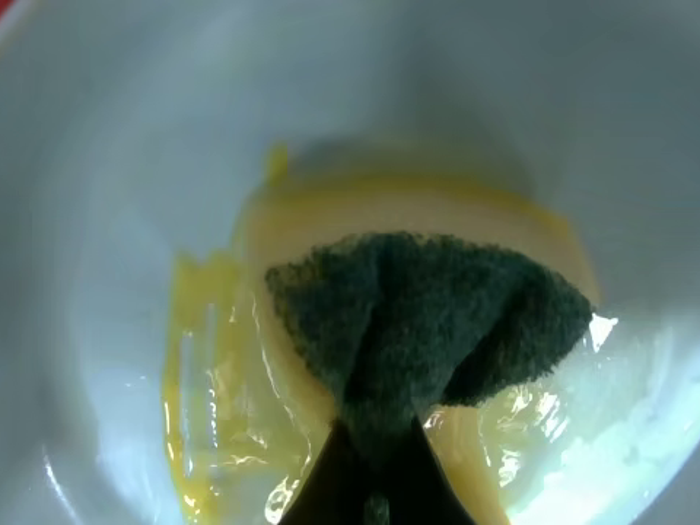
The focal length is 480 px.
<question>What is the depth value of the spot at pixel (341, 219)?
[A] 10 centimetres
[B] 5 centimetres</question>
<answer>A</answer>
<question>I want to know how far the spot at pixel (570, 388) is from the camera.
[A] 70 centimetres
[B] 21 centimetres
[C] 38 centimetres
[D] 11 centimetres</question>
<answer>D</answer>
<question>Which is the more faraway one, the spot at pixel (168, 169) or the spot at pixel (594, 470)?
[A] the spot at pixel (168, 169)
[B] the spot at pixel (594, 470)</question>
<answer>B</answer>
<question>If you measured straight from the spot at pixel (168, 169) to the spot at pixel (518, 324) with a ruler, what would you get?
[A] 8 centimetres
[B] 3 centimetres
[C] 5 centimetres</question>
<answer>A</answer>
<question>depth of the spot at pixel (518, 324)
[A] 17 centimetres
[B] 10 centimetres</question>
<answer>B</answer>
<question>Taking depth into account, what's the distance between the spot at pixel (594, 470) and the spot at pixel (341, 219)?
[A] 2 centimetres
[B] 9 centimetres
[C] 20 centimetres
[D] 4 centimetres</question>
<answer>B</answer>
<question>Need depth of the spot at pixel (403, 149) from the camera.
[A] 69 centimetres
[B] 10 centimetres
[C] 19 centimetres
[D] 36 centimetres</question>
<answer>B</answer>
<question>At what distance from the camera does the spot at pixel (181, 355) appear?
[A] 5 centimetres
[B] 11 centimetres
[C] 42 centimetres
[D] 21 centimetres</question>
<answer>B</answer>
